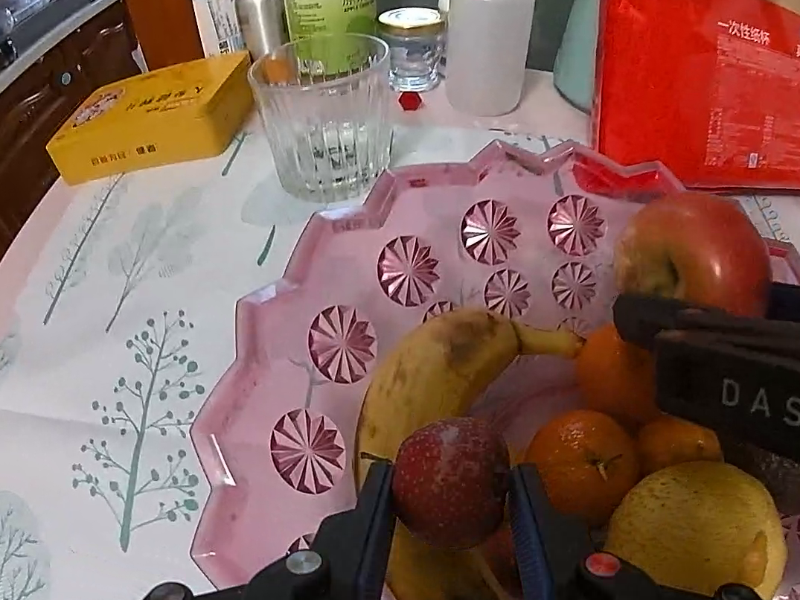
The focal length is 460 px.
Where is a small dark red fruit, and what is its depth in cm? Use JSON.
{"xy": [450, 484], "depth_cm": 10.0}
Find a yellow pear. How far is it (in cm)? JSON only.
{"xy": [698, 532], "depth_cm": 11.0}
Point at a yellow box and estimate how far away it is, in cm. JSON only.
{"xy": [151, 118], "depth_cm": 25.7}
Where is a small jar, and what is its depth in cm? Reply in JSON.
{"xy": [411, 48], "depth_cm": 30.3}
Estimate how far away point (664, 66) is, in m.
0.205
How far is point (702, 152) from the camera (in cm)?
24.5
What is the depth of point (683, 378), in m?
0.098
